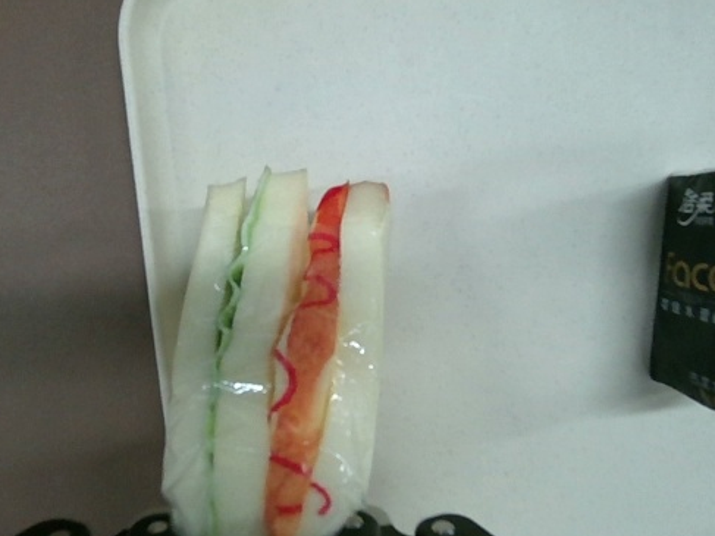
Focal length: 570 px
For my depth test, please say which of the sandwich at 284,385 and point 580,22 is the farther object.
My answer is point 580,22.
